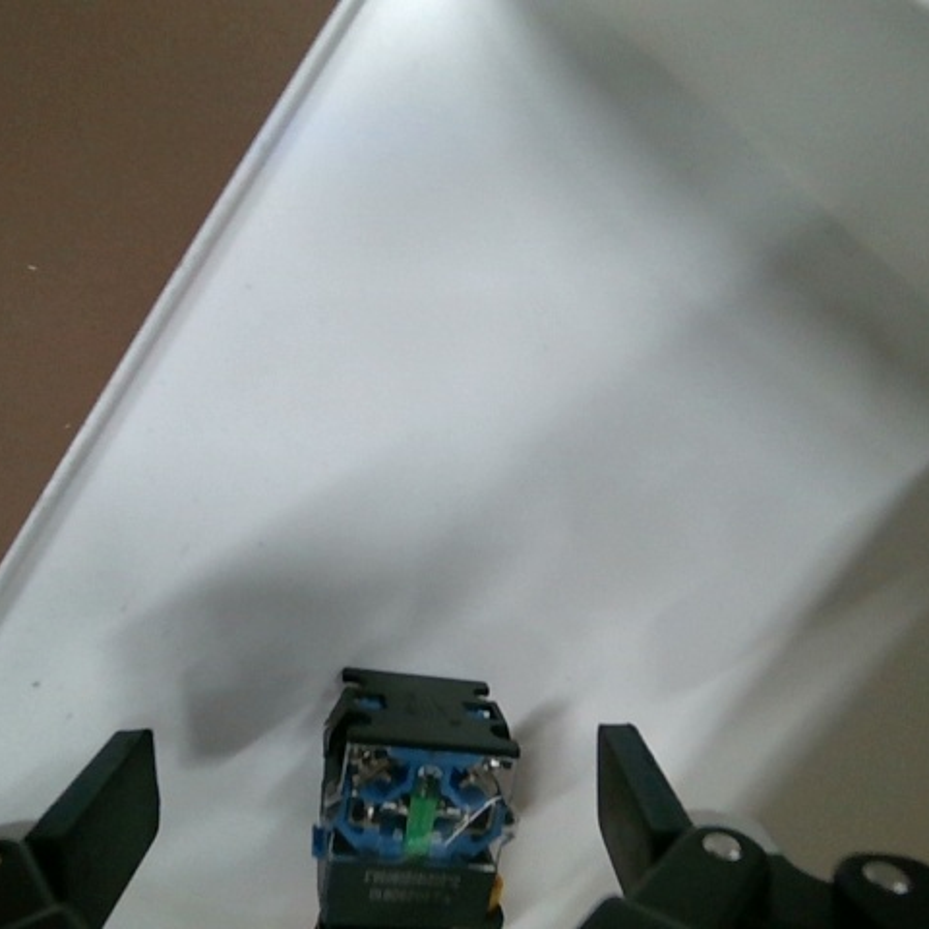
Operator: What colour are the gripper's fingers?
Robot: Black
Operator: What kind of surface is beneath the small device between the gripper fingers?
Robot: A smooth, plain surface with a raised edge
Operator: What's the distance to the spot at (x=380, y=823) from the camera position? Answer in a sentence.
Robot: The distance between the camera and the spot at (x=380, y=823) comes out to 13.9cm.
Operator: What lateral offset do the fingertips have to make up to be aligned with the spot at (x=380, y=823)? Answer in a sentence.
Robot: Taken left-right from the claw, the spot at (x=380, y=823) is located 0.2cm to the right.
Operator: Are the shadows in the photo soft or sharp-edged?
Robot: Mostly soft and blurry
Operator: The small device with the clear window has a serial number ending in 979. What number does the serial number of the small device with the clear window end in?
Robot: Its serial number ends in 979.
